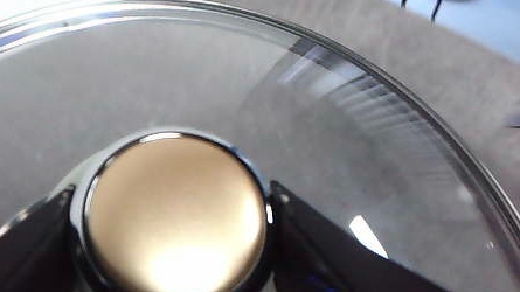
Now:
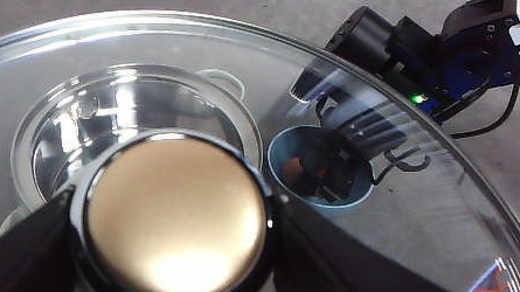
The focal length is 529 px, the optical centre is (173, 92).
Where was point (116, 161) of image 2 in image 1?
moved
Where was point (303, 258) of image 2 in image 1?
on the gripper
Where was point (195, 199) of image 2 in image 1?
moved
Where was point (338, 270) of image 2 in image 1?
on the gripper
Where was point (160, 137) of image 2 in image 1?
moved
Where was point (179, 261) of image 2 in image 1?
moved
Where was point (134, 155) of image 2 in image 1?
moved
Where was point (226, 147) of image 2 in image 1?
moved
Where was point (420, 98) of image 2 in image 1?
hidden
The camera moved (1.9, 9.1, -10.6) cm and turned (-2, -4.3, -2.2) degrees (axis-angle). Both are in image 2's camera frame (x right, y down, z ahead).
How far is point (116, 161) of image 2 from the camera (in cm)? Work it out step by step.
Match in image 1: it moved, so can't triangulate
Depth by eye ≈ 11.4 cm
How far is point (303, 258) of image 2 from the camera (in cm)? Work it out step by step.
Match in image 1: it moves with the camera, so can't triangulate
Depth by eye ≈ 9.9 cm
